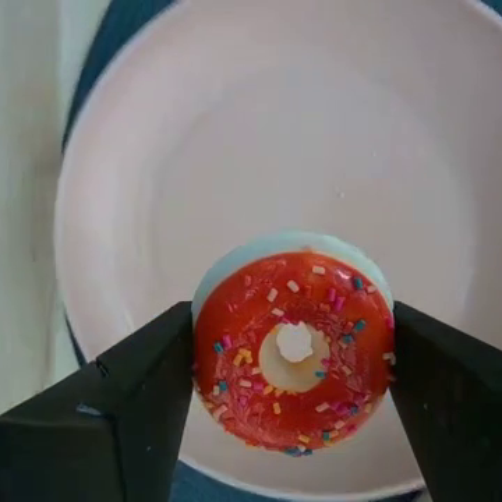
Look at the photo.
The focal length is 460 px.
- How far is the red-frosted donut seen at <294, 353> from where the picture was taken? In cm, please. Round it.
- Looks like 10 centimeters.
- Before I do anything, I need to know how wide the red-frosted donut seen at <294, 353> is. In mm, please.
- That'd be about 41 millimeters.
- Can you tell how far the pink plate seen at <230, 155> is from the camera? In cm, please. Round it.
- The pink plate seen at <230, 155> sits about 19 centimeters away.
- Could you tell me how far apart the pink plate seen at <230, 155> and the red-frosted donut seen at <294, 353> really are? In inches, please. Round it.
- About 4 inches apart.
